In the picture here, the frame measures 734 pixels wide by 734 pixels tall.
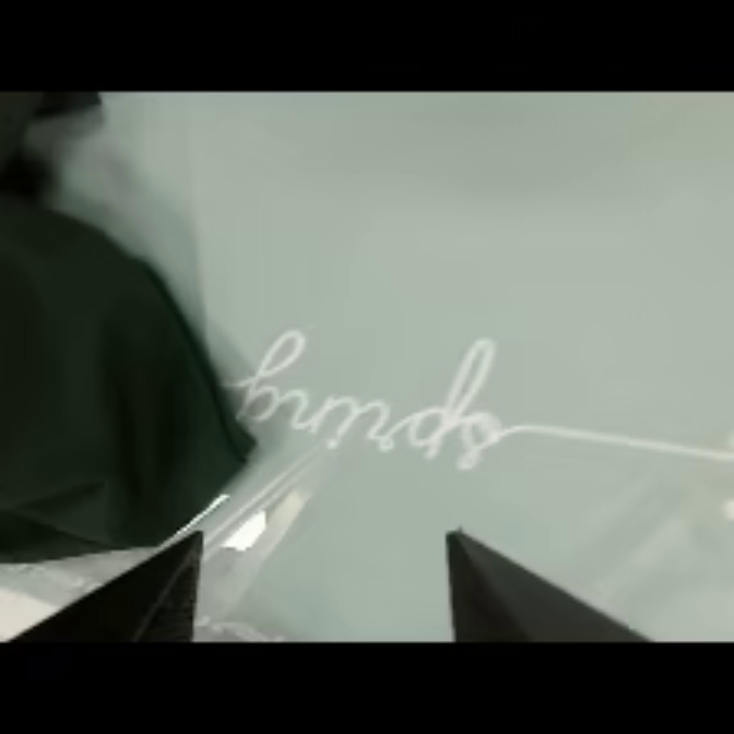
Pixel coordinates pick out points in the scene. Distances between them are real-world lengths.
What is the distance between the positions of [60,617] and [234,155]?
0.561ft

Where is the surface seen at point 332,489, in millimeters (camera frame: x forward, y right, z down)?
(289, 5, 32)

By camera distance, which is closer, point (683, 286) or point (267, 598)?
point (683, 286)

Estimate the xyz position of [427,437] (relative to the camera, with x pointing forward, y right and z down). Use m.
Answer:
(0.263, 0.038, 0.010)

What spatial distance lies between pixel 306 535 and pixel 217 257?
0.115m

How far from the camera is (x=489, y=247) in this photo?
23.1cm

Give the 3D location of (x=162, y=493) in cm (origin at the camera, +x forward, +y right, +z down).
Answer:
(30.1, -6.3, 3.4)

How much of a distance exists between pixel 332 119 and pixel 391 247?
44 millimetres

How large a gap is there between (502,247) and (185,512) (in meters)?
0.165

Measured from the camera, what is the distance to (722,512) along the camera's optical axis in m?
0.230

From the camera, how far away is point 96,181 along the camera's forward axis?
0.282 m

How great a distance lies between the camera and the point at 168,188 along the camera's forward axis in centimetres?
27.0

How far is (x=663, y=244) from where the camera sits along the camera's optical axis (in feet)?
0.691

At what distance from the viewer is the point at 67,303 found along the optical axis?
282 mm

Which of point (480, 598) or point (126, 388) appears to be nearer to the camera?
point (480, 598)

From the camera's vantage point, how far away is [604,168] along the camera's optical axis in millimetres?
210

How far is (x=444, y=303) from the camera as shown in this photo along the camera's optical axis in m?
0.244

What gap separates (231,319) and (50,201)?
0.088 m

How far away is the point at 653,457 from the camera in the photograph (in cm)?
23.3

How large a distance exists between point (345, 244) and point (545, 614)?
146 mm
